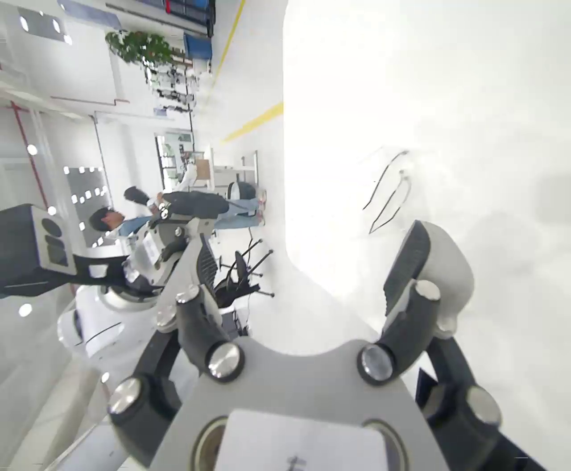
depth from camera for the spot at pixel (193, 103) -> roughly 558.3 cm
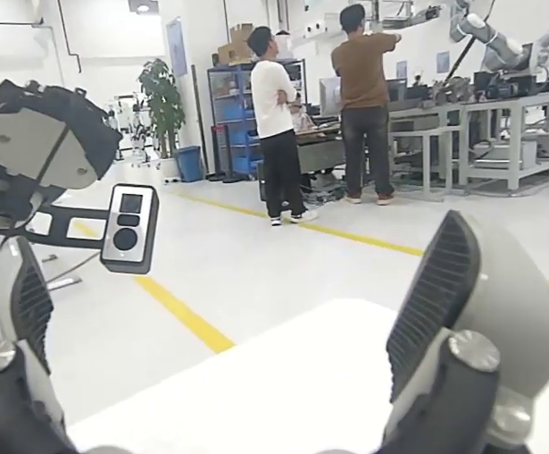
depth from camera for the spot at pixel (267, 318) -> roughly 193.8 cm
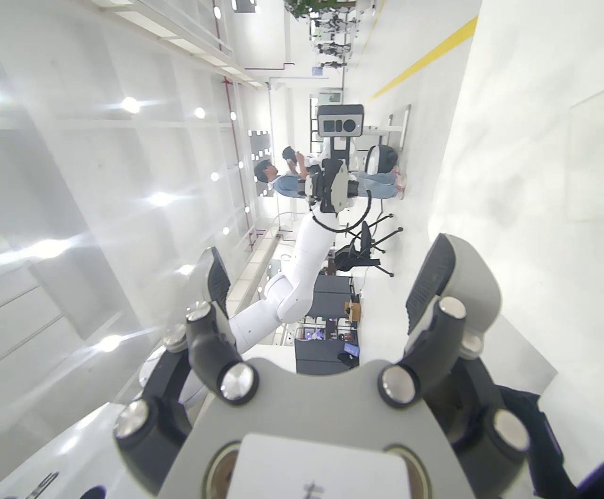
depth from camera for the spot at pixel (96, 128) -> roughly 332.1 cm
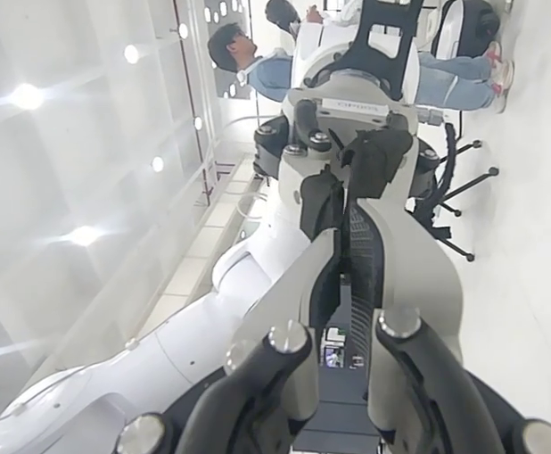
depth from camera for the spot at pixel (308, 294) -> roughly 10.0 cm
